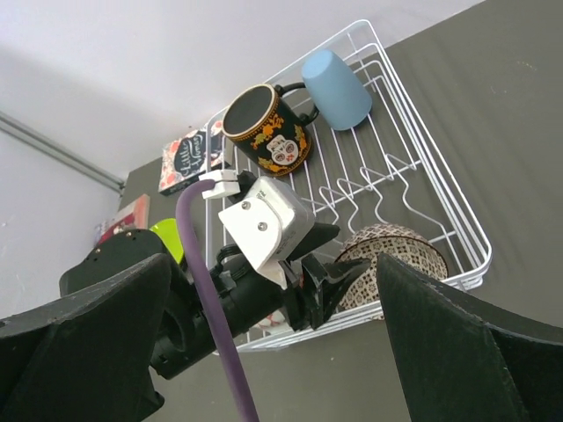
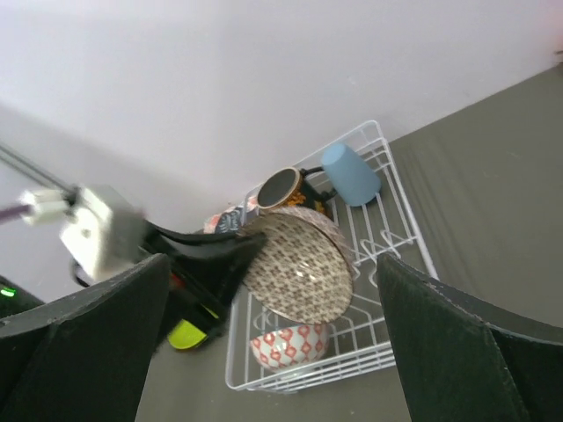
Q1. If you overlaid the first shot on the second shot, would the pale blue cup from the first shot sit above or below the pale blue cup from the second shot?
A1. above

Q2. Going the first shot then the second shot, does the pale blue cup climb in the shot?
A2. no

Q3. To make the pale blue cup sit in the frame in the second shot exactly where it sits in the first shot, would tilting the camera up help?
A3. no

